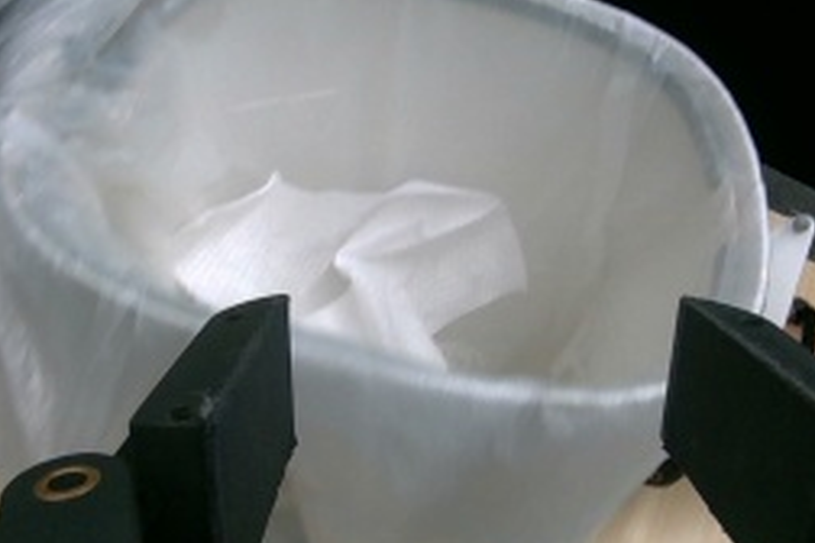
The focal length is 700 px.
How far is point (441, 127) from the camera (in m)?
0.29
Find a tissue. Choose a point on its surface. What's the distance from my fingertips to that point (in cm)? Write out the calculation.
Where the fingertips would meet: pixel (480, 347), depth ≈ 11.4 cm
Tissue: pixel (367, 260), depth ≈ 29.4 cm
Ahead = object depth - fingertip depth = 29.4 - 11.4 = 18.0 cm
Right of the fingertips ≈ -3.2 cm
Down from the fingertips ≈ -2.5 cm
Distance = √(ahead² + right² + down²) = √(18.0² + (-3.2)² + (-2.5)²) = 18.5 cm
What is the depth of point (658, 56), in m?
0.25
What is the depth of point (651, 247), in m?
0.26
